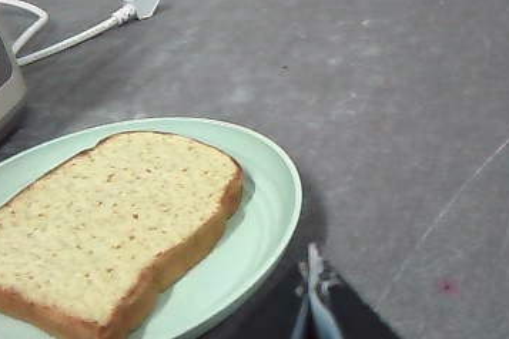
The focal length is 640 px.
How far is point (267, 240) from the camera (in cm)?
33.0
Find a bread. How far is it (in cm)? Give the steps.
Pixel: (77, 255)
Endpoints: (7, 312), (232, 160)
Size in pixels = sqrt((232 - 7)^2 + (312 - 160)^2) = 272 px
Real size: about 13.7 cm
Distance from the camera = focal length * real size / size in pixels = 640 * 13.7 / 272 = 32.2 cm
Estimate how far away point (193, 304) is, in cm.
30.2
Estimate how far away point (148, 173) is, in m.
0.361
